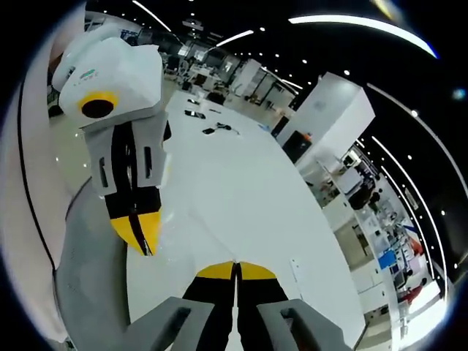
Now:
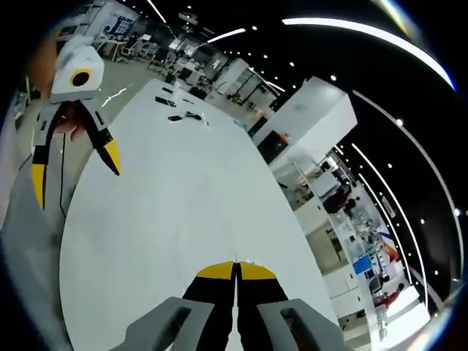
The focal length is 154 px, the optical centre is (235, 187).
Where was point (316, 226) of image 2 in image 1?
[343, 222]
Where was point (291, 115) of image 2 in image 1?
[311, 113]
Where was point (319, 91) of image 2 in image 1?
[335, 87]
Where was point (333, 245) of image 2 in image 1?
[359, 241]
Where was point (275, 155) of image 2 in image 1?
[300, 154]
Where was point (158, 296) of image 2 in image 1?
hidden
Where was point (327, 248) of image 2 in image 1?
[355, 243]
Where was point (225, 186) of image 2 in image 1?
[264, 193]
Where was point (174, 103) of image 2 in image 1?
[203, 115]
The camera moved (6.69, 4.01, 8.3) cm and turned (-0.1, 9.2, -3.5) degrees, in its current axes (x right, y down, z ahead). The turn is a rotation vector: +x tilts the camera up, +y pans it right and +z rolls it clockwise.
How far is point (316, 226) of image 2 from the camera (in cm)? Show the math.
Same point in image 1: (343, 222)
Lens distortion: too large to triangulate
Depth ≈ 214.9 cm
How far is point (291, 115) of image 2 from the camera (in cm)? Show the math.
Same point in image 1: (311, 113)
Lens distortion: too large to triangulate
Depth ≈ 269.3 cm
